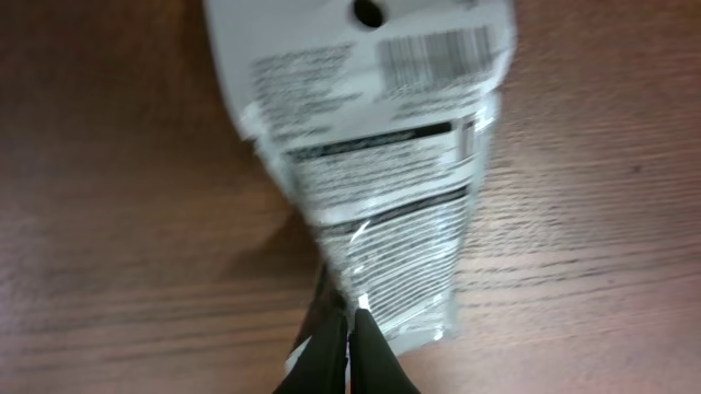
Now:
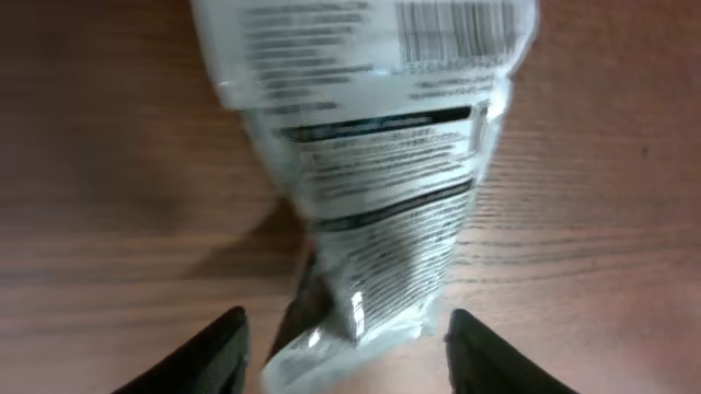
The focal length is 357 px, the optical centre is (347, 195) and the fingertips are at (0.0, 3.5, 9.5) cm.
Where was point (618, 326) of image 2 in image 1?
[660, 343]
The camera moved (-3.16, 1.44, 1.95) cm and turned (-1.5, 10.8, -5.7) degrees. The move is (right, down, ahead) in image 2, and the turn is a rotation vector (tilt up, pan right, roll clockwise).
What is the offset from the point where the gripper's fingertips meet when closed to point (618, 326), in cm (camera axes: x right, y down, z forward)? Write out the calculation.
Match in image 1: (660, 343)
Lens distortion: small
With the camera's turn undone = (660, 343) rotated by (1.5, -10.8, 5.7) degrees = (542, 338)
Shift in x = 542 - 618 = -76 px
Pixels from centre = 542 - 347 = 195 px
Depth = (focal length * move right - pixels from centre * move ahead) / shift = (357 * (-3.16) - 195 * 1.95) / (-76) = (-1128.12 - 380.25) / (-76) = -1508.37 / (-76) = 19.8 cm
Right of the camera: about 15.2 cm
Down from the camera: about 7.4 cm
From the fingertips = (right, down, depth) - fingertips = (15.2, 7.4, 19.8) - (0.0, 3.5, 9.5) = (15.2, 3.9, 10.3) cm
Would the fingertips close on that exact spot? no
